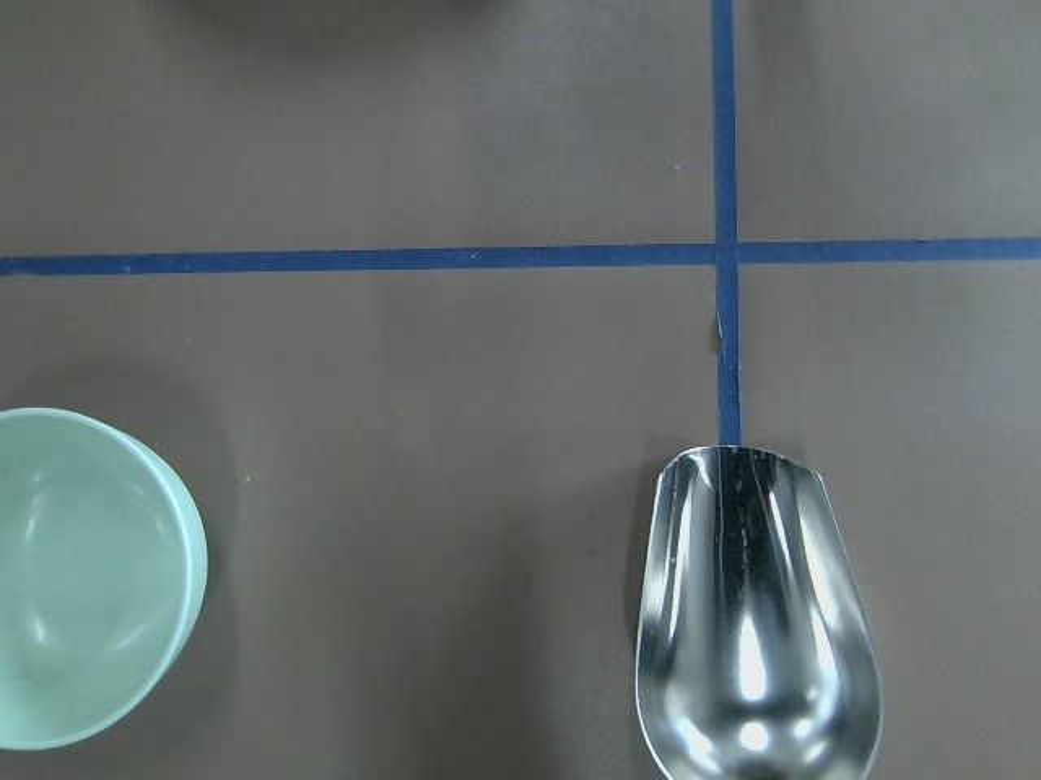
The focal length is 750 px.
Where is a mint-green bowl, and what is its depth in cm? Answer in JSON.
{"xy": [82, 602], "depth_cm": 34.8}
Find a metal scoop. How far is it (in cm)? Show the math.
Location: (757, 628)
Endpoints: (640, 612), (862, 612)
Size in pixels = 862 − 640 = 222 px
Physical size ≈ 9.3 cm
Distance = focal length × physical size / size in pixels = 750 × 9.3 / 222 = 31.4 cm
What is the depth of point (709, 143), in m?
0.353
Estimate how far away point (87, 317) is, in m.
0.367
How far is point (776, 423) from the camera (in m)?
0.342
